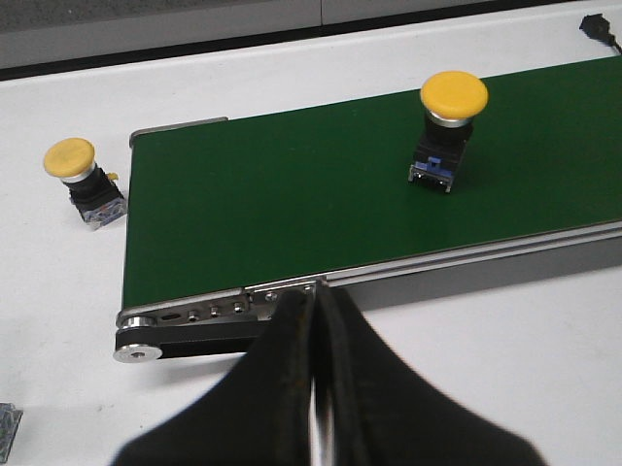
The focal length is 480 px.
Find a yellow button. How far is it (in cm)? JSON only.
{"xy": [452, 94], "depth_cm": 27.8}
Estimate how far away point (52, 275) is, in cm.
39.4
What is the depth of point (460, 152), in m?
0.30
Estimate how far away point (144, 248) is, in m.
0.32
